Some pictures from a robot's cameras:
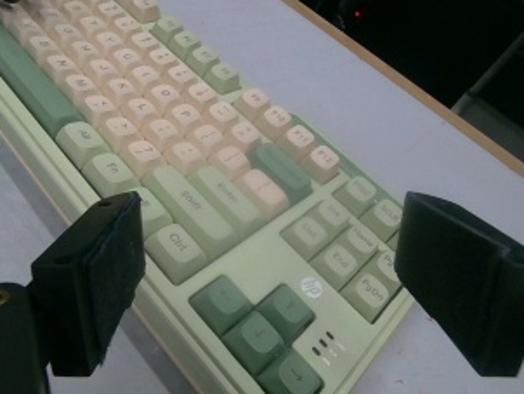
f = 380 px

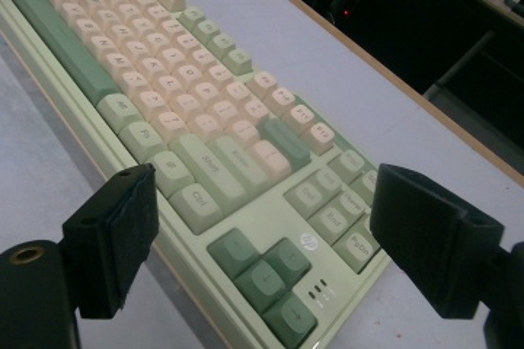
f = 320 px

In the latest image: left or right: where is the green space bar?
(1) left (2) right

(1)

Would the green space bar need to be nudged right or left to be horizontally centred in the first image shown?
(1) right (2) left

(1)

